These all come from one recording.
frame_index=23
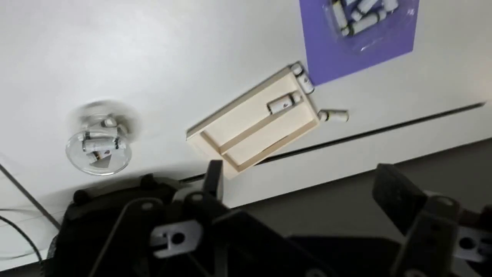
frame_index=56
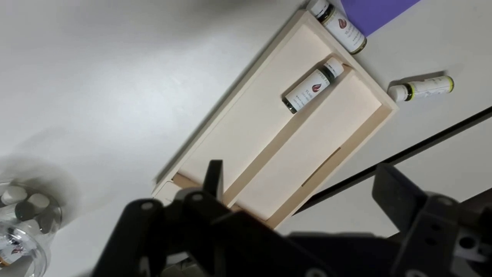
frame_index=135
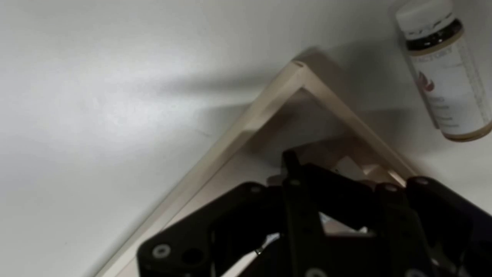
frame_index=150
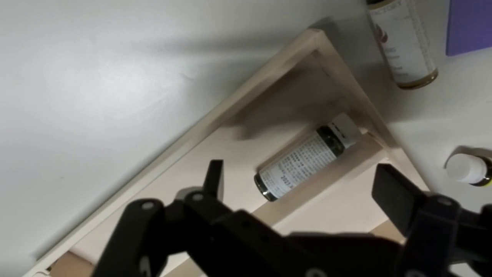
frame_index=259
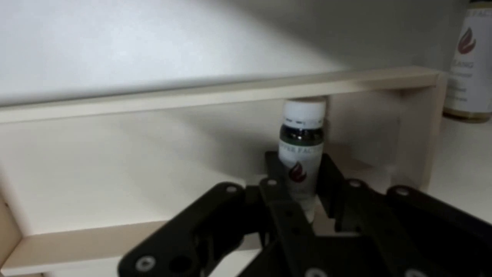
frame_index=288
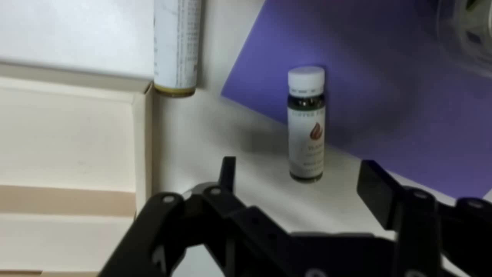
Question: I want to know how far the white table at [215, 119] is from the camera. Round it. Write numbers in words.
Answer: Nineteen centimetres.

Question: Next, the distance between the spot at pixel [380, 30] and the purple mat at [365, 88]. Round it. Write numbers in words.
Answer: Four centimetres.

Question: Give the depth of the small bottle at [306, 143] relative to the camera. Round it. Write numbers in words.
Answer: Nineteen centimetres.

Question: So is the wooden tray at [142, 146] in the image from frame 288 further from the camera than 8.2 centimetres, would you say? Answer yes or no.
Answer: Yes.

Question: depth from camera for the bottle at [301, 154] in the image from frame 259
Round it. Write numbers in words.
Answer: Fifteen centimetres.

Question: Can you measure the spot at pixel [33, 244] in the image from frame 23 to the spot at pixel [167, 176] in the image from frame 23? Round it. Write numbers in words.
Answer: Forty centimetres.

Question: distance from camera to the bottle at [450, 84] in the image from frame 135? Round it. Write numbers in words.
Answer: Fourteen centimetres.

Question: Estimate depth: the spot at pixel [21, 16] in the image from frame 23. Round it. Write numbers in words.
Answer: Forty-six centimetres.

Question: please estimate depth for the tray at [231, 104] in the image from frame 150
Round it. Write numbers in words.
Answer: Eighteen centimetres.

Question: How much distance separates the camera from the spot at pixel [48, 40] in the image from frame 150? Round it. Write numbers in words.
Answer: Seventeen centimetres.

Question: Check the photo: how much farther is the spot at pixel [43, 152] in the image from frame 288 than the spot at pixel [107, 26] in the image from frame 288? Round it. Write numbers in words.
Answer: Three centimetres.

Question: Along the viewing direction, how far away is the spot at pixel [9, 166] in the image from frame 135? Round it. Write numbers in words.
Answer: Sixteen centimetres.

